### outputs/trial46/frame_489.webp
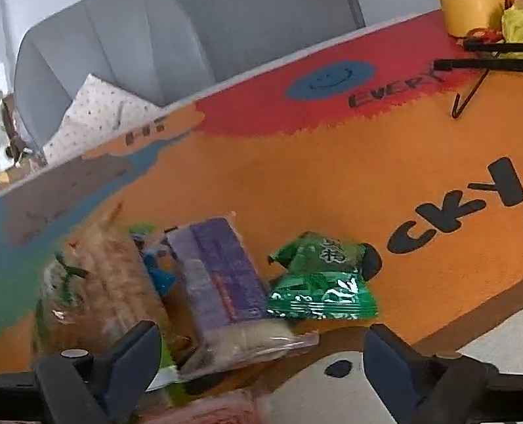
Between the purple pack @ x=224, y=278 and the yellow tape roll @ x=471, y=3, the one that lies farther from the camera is the yellow tape roll.
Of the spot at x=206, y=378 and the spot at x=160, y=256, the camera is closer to the spot at x=206, y=378.
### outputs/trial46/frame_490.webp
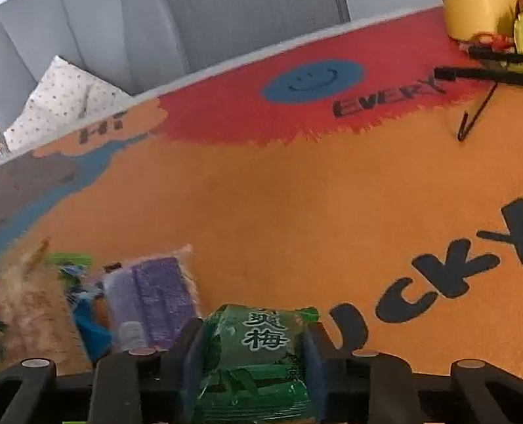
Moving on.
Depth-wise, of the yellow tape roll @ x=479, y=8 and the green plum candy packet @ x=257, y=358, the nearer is the green plum candy packet.
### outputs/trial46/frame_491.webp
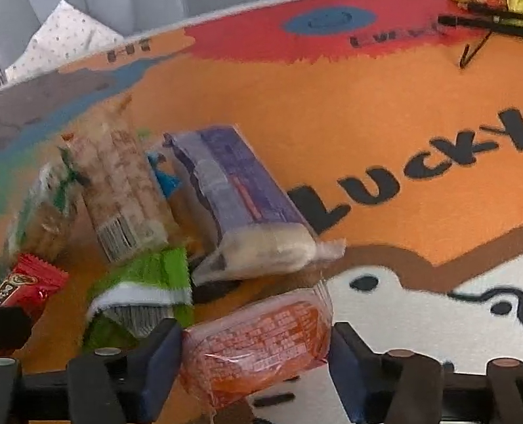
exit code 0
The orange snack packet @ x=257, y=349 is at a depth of 12.6 centimetres.
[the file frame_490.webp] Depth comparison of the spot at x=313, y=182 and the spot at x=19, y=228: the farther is the spot at x=19, y=228.
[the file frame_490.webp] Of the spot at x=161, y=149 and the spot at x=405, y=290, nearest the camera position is the spot at x=405, y=290.
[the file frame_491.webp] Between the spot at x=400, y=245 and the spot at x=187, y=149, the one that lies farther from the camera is the spot at x=187, y=149.
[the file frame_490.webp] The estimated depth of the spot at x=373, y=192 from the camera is 28.3 centimetres.
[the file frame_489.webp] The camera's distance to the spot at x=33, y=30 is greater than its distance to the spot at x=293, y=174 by 70.8 centimetres.
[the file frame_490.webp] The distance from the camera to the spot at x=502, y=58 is 35.4 centimetres.
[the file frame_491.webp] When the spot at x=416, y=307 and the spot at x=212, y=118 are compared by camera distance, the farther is the spot at x=212, y=118.
